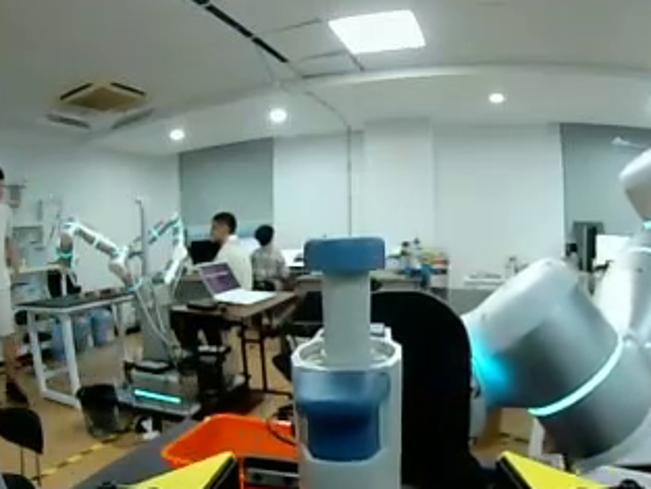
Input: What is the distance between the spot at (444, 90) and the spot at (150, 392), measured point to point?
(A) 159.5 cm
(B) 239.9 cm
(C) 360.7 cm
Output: C
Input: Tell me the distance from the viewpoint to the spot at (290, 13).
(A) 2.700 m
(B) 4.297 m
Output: A
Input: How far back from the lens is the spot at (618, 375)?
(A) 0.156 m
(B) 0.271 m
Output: B
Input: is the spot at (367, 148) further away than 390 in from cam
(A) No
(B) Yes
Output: A
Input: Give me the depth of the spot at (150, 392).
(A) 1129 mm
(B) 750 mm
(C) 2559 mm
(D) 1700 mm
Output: C
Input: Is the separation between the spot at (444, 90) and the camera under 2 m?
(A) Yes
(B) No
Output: B
